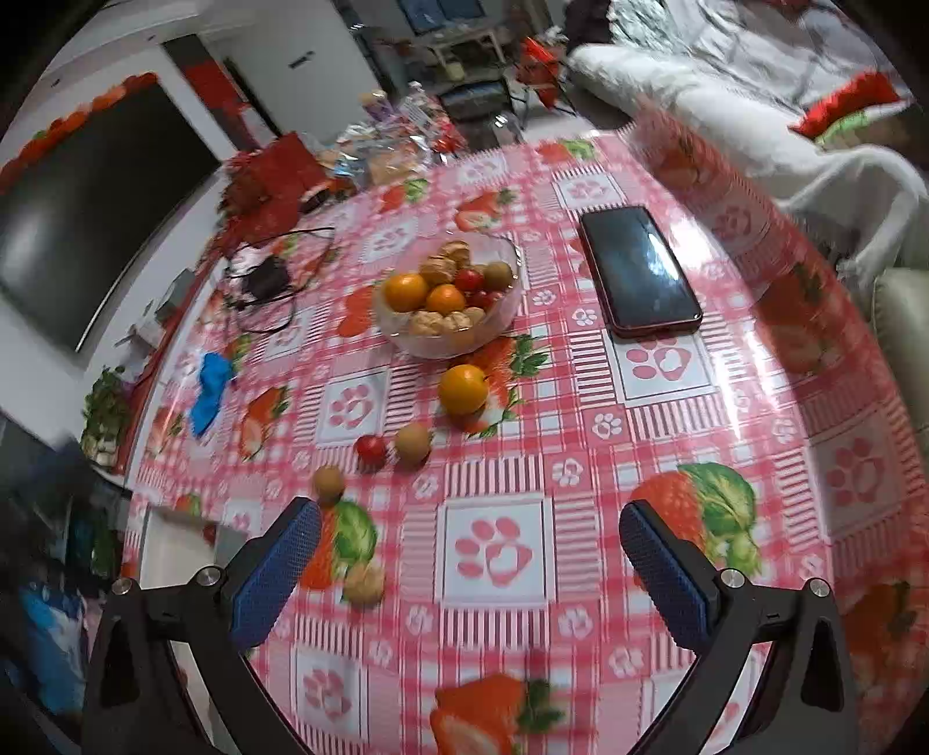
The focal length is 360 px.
Prompt: Is it the blue cloth at pixel (x=218, y=368) or the dull brown fruit at pixel (x=414, y=439) that's closer to the camera?
Response: dull brown fruit

Prompt: Calculate the distance from the red tomato at pixel (x=469, y=281) to the blue cloth at pixel (x=218, y=368). Measure in metres. Just the number.
Response: 0.37

Prompt: Am I right that the dull brown fruit at pixel (x=414, y=439) is wider than 0.036 m?
Response: no

